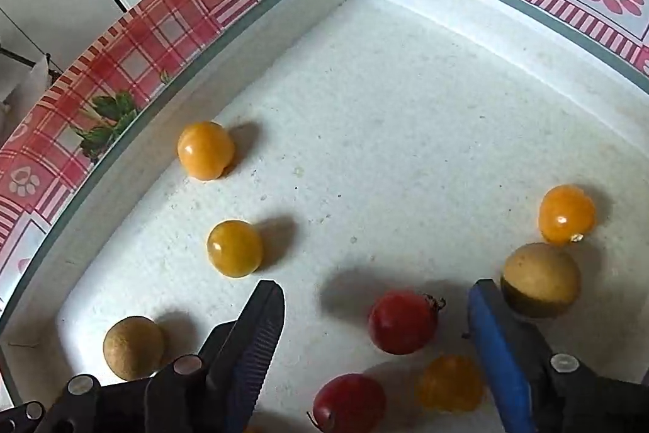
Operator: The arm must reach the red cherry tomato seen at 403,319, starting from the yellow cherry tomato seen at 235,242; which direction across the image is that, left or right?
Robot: Right
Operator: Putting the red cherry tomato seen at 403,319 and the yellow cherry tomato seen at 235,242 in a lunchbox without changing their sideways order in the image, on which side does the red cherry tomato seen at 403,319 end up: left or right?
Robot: Right
